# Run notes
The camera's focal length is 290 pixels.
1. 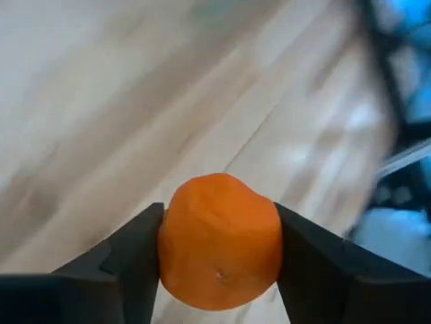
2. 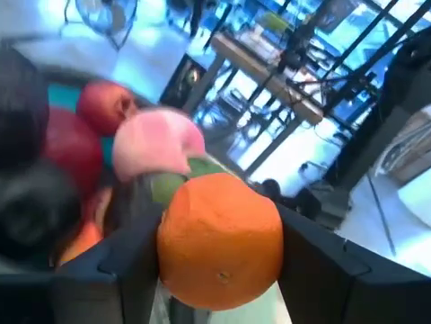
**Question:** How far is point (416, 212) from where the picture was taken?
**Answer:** Its depth is about 399.7 centimeters.

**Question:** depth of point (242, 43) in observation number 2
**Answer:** Maybe 181.5 centimeters.

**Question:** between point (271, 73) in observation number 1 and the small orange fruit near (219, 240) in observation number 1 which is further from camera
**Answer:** It would be point (271, 73) in observation number 1.

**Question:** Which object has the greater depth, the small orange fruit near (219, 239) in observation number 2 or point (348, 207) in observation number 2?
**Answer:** Point (348, 207) in observation number 2 is more distant.

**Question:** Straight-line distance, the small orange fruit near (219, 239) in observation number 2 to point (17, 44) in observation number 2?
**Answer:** Best guess: 249.8 centimeters.

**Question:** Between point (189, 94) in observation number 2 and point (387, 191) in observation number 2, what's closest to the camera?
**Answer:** Closer: point (189, 94) in observation number 2

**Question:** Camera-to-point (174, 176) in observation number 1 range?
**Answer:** Roughly 26.2 centimeters from the viewpoint.

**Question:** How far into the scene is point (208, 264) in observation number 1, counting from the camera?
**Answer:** Around 7.9 centimeters.

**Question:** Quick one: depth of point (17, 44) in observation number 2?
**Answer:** I'd say 195.4 centimeters.

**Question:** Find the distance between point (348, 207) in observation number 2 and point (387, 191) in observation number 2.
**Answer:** About 414.0 centimeters, straight-line.

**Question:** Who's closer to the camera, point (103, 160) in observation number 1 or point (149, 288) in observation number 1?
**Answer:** Point (149, 288) in observation number 1 is closest.

